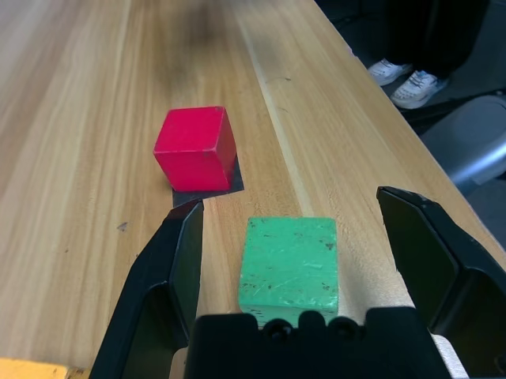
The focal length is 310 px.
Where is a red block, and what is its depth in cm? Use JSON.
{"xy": [194, 151], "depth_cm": 18.2}
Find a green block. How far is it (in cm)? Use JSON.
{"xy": [288, 272], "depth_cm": 12.9}
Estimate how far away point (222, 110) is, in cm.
20.0
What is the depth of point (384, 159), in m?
0.205
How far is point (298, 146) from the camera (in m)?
0.225
